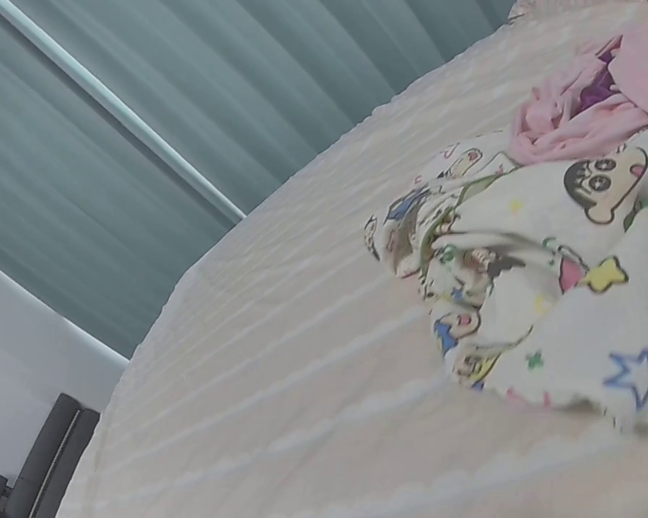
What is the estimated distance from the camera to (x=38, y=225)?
1897 millimetres

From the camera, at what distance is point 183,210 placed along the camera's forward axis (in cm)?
177.9

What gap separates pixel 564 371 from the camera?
12.1 cm

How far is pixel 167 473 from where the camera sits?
0.43m

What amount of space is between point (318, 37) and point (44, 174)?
147.2 centimetres

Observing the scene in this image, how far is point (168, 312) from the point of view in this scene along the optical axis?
50.43 inches

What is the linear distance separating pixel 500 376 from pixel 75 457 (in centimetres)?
257.6

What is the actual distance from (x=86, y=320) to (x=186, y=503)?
2.44 metres

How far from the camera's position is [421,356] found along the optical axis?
0.26 metres

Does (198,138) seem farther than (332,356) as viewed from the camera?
Yes

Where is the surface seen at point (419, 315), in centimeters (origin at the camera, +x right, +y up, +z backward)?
(7.7, -4.4, -29.3)

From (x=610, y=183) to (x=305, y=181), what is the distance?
0.90 m

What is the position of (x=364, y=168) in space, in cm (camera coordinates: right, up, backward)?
(7.4, 17.2, -71.4)

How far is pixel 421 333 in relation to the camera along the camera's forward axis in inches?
10.82

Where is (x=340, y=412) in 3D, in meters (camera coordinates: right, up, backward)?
(0.011, -0.119, -0.276)

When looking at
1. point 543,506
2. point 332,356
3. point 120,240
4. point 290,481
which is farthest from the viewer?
point 120,240

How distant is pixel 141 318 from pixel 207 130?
4.303ft

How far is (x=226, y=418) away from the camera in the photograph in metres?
0.41

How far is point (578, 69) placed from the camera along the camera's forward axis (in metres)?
0.30

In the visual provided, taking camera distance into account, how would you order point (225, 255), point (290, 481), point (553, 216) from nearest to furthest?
1. point (553, 216)
2. point (290, 481)
3. point (225, 255)

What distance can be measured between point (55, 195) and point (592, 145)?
2234mm

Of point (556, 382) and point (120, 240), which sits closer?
point (556, 382)

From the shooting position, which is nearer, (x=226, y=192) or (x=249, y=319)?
(x=249, y=319)
